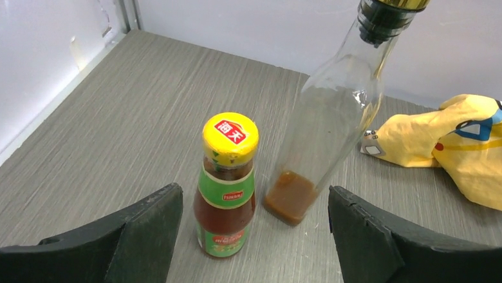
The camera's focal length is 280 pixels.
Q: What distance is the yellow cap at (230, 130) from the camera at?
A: Approximately 161 millimetres.
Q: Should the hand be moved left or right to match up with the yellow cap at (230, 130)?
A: Left.
